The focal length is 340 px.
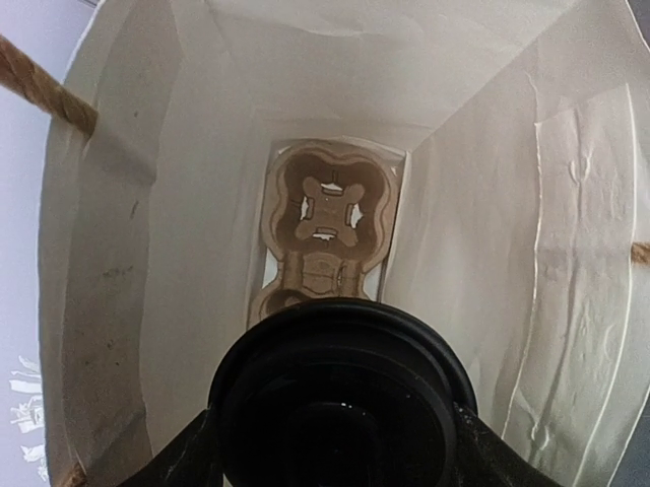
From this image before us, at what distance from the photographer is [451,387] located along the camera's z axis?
0.305 ft

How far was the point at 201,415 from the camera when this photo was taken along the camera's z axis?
0.278 feet

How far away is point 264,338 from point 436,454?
2.25 inches

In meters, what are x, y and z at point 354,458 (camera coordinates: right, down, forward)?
(0.006, 0.055, 0.080)

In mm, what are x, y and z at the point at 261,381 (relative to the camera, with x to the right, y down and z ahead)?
(-18, 34, 83)

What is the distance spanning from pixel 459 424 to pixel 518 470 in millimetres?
26

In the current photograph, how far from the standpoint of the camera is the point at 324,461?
8.1 centimetres

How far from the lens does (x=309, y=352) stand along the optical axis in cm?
8.2

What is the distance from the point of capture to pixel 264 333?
93 millimetres

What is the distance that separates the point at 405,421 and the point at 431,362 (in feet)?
0.065

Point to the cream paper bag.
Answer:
(488, 233)

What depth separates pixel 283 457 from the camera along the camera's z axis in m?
0.083

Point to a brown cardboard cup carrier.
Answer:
(327, 217)

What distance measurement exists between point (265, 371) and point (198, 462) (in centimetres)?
3.2

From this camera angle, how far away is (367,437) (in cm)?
8.0

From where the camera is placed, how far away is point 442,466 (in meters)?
0.077
